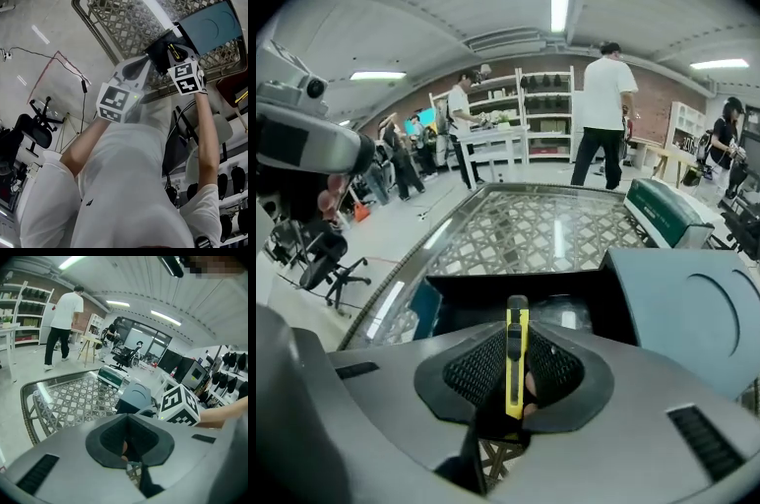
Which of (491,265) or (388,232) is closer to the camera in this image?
(491,265)

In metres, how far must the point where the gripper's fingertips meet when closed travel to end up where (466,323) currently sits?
0.07

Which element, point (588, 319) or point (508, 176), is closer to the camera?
point (588, 319)

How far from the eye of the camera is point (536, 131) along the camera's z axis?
2.67 meters

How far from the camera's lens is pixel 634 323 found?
0.07 metres

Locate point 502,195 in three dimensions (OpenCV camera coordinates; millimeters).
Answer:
(-15, -154, 389)

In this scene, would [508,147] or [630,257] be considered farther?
[508,147]

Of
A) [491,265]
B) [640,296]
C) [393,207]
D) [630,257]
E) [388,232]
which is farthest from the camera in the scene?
[393,207]

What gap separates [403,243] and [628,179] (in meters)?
3.52

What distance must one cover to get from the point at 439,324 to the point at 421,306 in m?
0.03

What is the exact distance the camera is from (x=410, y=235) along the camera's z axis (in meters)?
1.61

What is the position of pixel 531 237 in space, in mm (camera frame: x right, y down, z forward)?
(41, -25, 261)

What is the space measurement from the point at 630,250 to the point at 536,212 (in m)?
0.23

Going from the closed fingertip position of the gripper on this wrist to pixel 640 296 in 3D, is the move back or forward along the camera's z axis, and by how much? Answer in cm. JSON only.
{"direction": "back", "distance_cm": 2.7}

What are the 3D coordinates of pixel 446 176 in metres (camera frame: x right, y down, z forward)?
(-1.411, -1.705, 3.050)

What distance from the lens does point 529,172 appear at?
8.146ft

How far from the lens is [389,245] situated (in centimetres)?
154.5

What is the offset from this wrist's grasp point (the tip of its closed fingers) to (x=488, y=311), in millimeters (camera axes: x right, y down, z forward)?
(-21, 16, 55)

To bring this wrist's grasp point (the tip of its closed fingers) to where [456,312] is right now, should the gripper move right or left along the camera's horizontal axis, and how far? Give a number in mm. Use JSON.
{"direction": "left", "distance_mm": 60}

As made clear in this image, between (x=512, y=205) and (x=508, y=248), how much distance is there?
0.14 m

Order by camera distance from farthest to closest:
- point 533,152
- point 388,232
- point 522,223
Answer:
point 533,152 > point 388,232 > point 522,223

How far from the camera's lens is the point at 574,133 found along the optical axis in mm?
2335

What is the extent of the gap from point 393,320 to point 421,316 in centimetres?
9.5

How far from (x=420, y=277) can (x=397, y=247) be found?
66.35 inches

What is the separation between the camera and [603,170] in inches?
89.97

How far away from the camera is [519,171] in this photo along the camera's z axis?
2584 millimetres

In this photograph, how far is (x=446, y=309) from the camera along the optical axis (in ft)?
0.55
